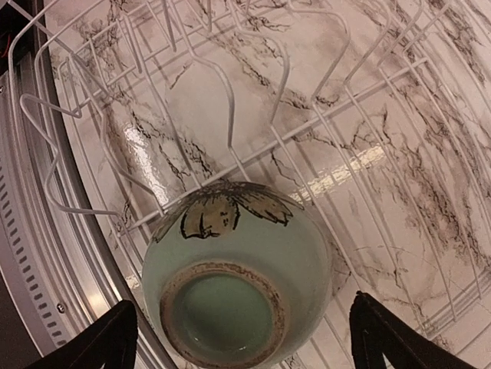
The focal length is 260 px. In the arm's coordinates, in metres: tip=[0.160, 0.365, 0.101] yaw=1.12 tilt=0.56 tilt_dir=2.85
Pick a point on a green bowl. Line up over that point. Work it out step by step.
Green bowl: pixel (238, 267)
Spot straight below the gripper: (242, 316)
Error right in the image: about -0.002 m
Error up in the image: about 0.020 m
Image right, in the arm's axes = (cos(yaw), sin(yaw)) = (cos(1.12), sin(1.12)) = (0.436, 0.900)
Image up, in the arm's axes = (-sin(yaw), cos(yaw)) = (-0.900, 0.436)
Move = error right * image right + error up * image up = -0.002 * (0.436, 0.900) + 0.020 * (-0.900, 0.436) = (-0.019, 0.007) m
Goal = tip + move = (0.160, 0.365) + (-0.019, 0.007) = (0.141, 0.372) m
Length of the move = sqrt((-0.019)^2 + 0.007^2) = 0.02025 m
Lined up before the move (within 0.02 m)? 0.02025 >= 0.02, so no
